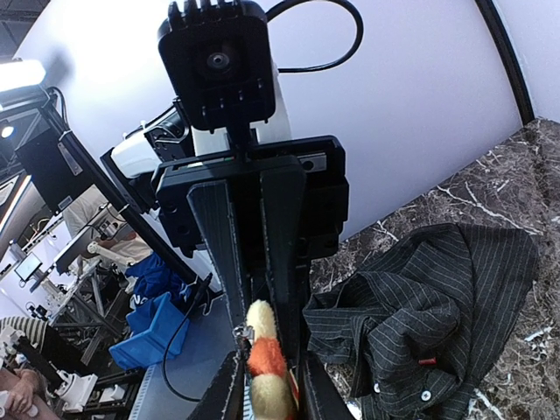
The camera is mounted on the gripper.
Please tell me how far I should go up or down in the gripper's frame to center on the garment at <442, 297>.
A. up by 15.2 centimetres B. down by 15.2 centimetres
B
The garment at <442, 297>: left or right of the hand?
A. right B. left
A
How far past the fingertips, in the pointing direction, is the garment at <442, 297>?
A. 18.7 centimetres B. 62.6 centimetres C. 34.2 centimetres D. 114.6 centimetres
A
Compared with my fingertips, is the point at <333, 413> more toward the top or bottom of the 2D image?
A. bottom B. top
A
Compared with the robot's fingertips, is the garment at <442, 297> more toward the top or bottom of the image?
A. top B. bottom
A
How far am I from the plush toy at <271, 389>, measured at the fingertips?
1.7 centimetres
